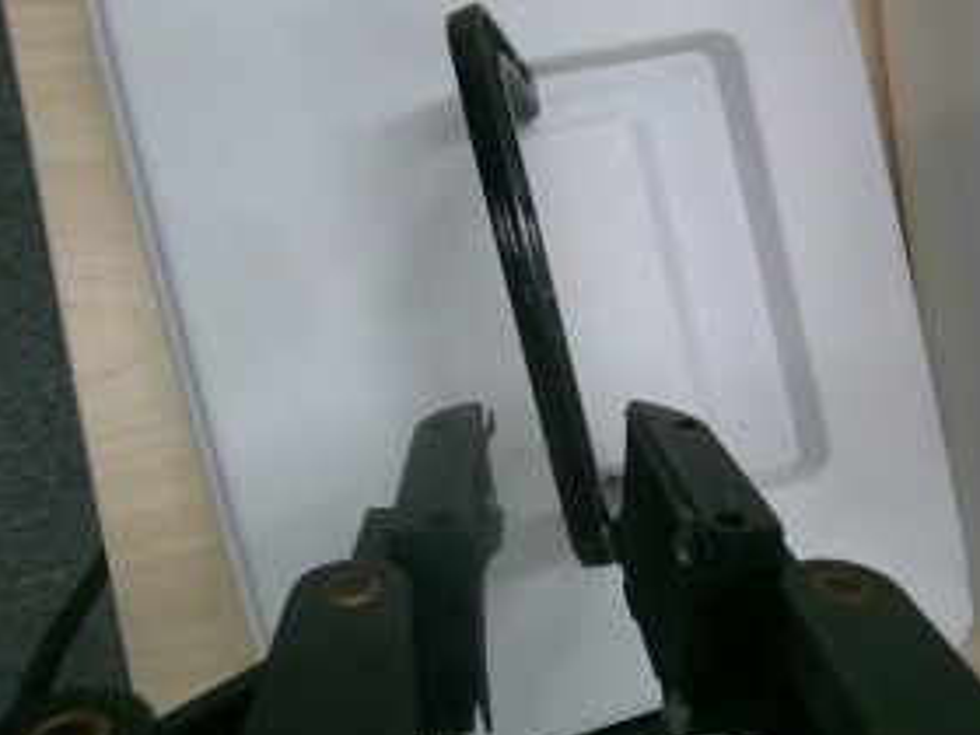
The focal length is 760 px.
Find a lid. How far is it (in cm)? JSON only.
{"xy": [320, 264], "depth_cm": 17.4}
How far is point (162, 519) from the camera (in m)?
0.188
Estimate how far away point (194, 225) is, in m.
0.170
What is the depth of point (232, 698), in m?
0.066
